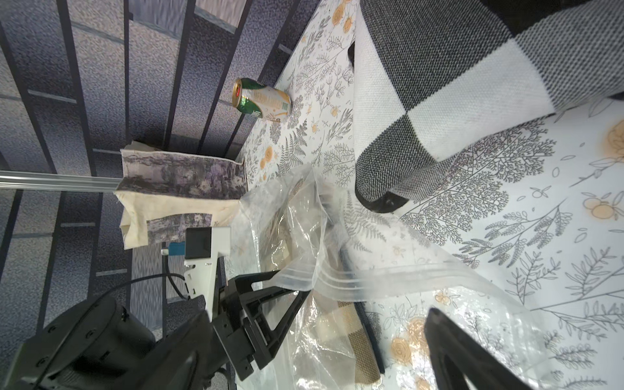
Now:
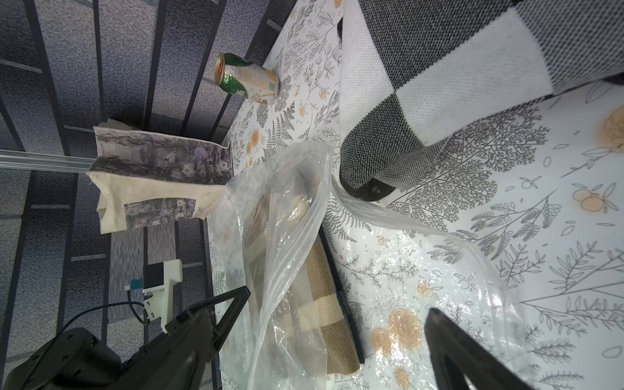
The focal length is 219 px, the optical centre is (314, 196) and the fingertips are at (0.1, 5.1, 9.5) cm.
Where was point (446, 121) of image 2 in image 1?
[456, 139]
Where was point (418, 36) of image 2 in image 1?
[426, 63]
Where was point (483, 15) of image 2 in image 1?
[485, 45]
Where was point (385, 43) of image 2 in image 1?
[395, 69]
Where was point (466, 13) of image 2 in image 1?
[470, 43]
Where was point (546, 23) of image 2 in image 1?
[543, 53]
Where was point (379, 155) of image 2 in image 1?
[393, 170]
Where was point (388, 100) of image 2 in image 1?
[400, 121]
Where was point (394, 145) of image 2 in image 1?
[408, 161]
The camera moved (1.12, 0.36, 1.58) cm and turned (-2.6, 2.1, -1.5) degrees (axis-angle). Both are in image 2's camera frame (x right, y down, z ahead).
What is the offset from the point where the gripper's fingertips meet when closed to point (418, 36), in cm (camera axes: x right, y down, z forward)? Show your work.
In image 1: (426, 63)
Lens distortion: small
With the camera's turn undone = (426, 63) rotated by (2.6, -2.1, 1.5) degrees = (423, 55)
Shift in y = 55 - 36 = 19 px
Pixels from centre = 55 - 196 = -141 px
Depth = (focal length * move down - pixels from centre * move ahead) / shift = (219 * 0.36 - (-141) * 1.58) / 19 = (78.84 - (-222.78)) / 19 = 301.62 / 19 = 15.9 cm
Right of the camera ~ 7.5 cm
Down from the camera ~ -10.9 cm
From the fingertips = (right, down, depth) - fingertips = (7.5, -10.9, 15.9) - (0.1, 5.1, 9.5) = (7.4, -16.0, 6.4) cm
If I closed now, would that point be between the fingertips? no
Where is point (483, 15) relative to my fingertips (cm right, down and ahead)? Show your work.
In image 1: (485, 45)
Lens distortion: small
With the camera's turn undone = (485, 45) rotated by (2.6, -2.1, 1.5) degrees = (482, 39)
Shift in y = 39 - 15 = 24 px
Pixels from centre = 39 - 196 = -157 px
Depth = (focal length * move down - pixels from centre * move ahead) / shift = (219 * 0.36 - (-157) * 1.58) / 24 = (78.84 - (-248.06)) / 24 = 326.9 / 24 = 13.6 cm
Right of the camera ~ 10.5 cm
Down from the camera ~ -10.6 cm
From the fingertips = (right, down, depth) - fingertips = (10.5, -10.6, 13.6) - (0.1, 5.1, 9.5) = (10.4, -15.7, 4.1) cm
If I closed now, would that point be between the fingertips? no
